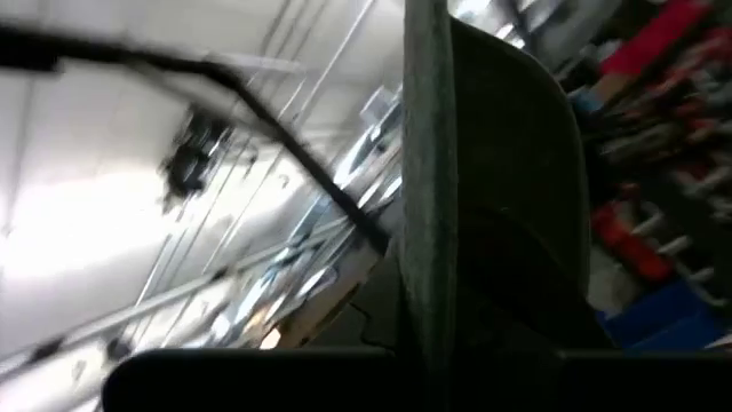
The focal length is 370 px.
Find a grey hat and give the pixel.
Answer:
(492, 172)

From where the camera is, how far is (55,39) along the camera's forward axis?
519 mm

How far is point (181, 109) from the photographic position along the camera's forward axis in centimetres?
247.9

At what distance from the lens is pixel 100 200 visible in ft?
8.33

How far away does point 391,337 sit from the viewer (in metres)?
0.06

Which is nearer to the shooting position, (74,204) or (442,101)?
(442,101)

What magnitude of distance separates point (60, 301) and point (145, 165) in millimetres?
1423

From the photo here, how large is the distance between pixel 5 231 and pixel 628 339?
3.71 meters

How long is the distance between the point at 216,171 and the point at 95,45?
8.289ft

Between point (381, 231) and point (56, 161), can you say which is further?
point (56, 161)

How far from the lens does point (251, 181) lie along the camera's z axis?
3.61m

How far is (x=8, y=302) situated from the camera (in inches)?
101.37

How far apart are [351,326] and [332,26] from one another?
3.22 metres

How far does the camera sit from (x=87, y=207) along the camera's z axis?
249.8 cm

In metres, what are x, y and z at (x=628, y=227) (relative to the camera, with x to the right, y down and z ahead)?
(1.390, 0.099, 1.950)

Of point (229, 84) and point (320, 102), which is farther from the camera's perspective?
point (320, 102)

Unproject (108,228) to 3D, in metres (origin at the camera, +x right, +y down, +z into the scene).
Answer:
(-1.962, 0.150, 2.766)

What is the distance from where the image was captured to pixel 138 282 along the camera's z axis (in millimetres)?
3488
